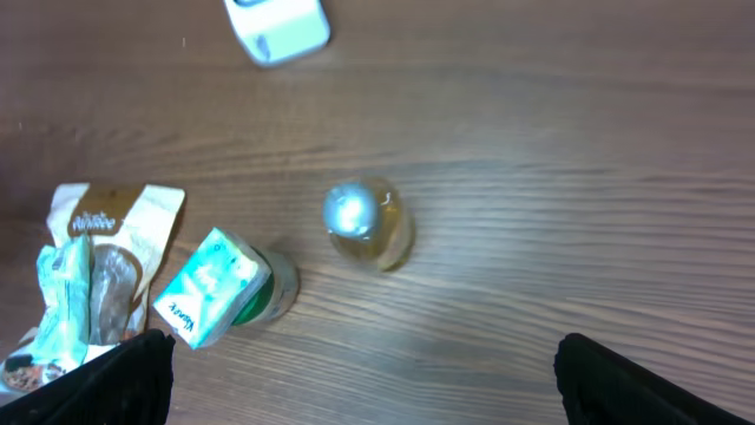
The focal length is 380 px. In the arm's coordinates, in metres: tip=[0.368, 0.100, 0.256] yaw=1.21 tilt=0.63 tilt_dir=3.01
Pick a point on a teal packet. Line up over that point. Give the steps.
Teal packet: pixel (221, 278)
Going straight down, the gripper lands at: (422, 302)
Offset right in the picture ≈ -0.138 m
Offset up in the picture ≈ 0.018 m
Picture right, in the arm's axes = (cos(yaw), sin(yaw)) = (cos(1.21), sin(1.21)) = (0.353, 0.936)
Picture up, in the arm's axes = (-sin(yaw), cos(yaw)) = (-0.936, 0.353)
Move = offset right × picture right + offset up × picture up = -0.138 × (0.353, 0.936) + 0.018 × (-0.936, 0.353) = (-0.066, -0.123) m
New position = tip + move = (0.368, 0.100) + (-0.066, -0.123) = (0.302, -0.023) m
Length of the move = √((-0.066)² + (-0.123)²) = 0.140 m
Lined up before the move (within 0.02 m)? 0.140 ≥ 0.02, so no
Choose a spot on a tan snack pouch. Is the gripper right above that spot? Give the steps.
Tan snack pouch: pixel (124, 216)
Going straight down, the gripper lands at: (422, 302)
Offset right in the picture ≈ -0.300 m
Offset up in the picture ≈ 0.080 m
Picture right, in the arm's axes = (cos(yaw), sin(yaw)) = (cos(1.21), sin(1.21)) = (0.353, 0.936)
Picture up, in the arm's axes = (-sin(yaw), cos(yaw)) = (-0.936, 0.353)
Move = offset right × picture right + offset up × picture up = -0.300 × (0.353, 0.936) + 0.080 × (-0.936, 0.353) = (-0.181, -0.253) m
New position = tip + move = (0.368, 0.100) + (-0.181, -0.253) = (0.187, -0.153) m
Length of the move = √((-0.181)² + (-0.253)²) = 0.311 m
Lined up (within 0.02 m)? 0.311 ≥ 0.02, so no
